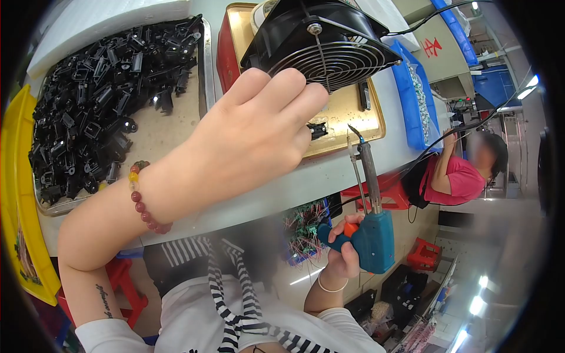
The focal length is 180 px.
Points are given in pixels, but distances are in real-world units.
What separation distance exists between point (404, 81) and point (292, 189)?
485mm

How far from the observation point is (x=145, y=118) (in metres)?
0.178

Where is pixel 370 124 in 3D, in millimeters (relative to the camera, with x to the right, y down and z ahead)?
(152, -81, 257)

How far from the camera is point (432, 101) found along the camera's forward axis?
464 millimetres

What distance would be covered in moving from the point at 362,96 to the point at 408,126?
0.998 feet

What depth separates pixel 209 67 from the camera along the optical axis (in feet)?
0.642

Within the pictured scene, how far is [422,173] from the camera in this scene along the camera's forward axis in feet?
2.482

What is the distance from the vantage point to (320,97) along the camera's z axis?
0.106 metres

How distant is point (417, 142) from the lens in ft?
1.280

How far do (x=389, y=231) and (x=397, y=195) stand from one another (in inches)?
38.19

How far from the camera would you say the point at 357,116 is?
0.804 ft

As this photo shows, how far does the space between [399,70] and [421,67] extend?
25.2cm

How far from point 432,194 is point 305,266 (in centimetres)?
77.6

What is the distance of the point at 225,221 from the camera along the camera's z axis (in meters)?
0.226

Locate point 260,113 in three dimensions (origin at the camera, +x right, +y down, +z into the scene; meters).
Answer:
(-0.009, -0.036, 0.104)

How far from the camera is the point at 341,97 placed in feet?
0.762

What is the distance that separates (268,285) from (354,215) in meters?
0.694

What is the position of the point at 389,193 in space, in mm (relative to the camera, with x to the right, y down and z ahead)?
(700, 117, 955)
